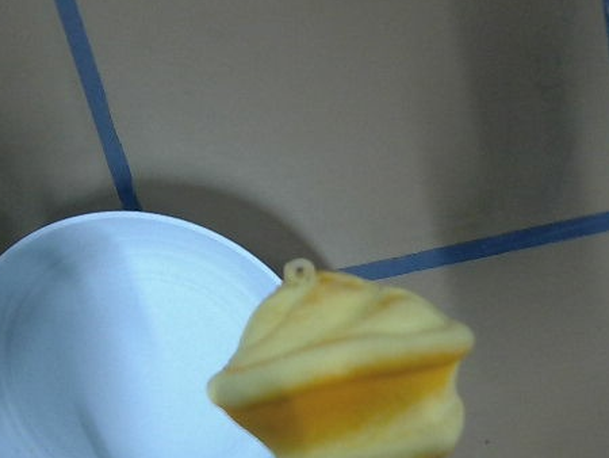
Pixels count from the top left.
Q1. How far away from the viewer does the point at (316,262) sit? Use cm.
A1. approx. 32.2 centimetres

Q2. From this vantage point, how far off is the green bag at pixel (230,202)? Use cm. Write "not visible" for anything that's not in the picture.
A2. not visible

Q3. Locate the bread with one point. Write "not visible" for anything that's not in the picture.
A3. (344,381)

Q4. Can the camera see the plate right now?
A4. yes

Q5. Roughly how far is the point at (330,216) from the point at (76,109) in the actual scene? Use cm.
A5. approx. 13.6 centimetres

